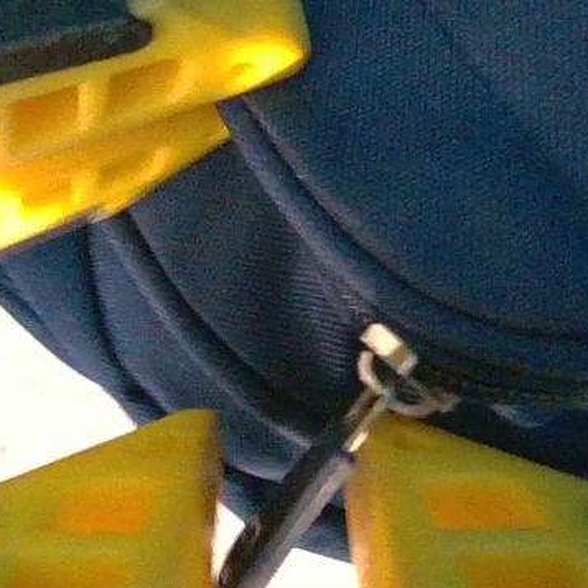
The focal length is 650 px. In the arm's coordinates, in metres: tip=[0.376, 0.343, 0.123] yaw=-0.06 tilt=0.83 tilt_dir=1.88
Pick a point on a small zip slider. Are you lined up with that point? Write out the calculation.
Small zip slider: pixel (320, 473)
Where the gripper would land, going straight down: (282, 443)
Error right in the picture ≈ 0.009 m
Error up in the picture ≈ -0.002 m
Picture right, in the arm's axes = (cos(yaw), sin(yaw)) = (cos(-0.06), sin(-0.06)) = (0.998, -0.060)
Picture up, in the arm's axes = (-sin(yaw), cos(yaw)) = (0.060, 0.998)
Move = error right × picture right + error up × picture up = 0.009 × (0.998, -0.060) + (-0.002) × (0.060, 0.998) = (0.009, -0.003) m
New position = tip + move = (0.376, 0.343) + (0.009, -0.003) = (0.385, 0.340) m
Distance to move = √(0.009² + (-0.003)²) = 0.009 m
Lined up (within 0.02 m)? 0.009 < 0.02, so yes
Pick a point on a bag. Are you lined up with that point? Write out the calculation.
Bag: pixel (524, 163)
Where the gripper would land, going straight down: (282, 443)
Error right in the picture ≈ 0.037 m
Error up in the picture ≈ 0.032 m
Picture right, in the arm's axes = (cos(yaw), sin(yaw)) = (cos(-0.06), sin(-0.06)) = (0.998, -0.060)
Picture up, in the arm's axes = (-sin(yaw), cos(yaw)) = (0.060, 0.998)
Move = error right × picture right + error up × picture up = 0.037 × (0.998, -0.060) + 0.032 × (0.060, 0.998) = (0.039, 0.030) m
New position = tip + move = (0.376, 0.343) + (0.039, 0.030) = (0.415, 0.373) m
Distance to move = √(0.039² + 0.030²) = 0.049 m
Lined up (within 0.02 m)? 0.049 ≥ 0.02, so no
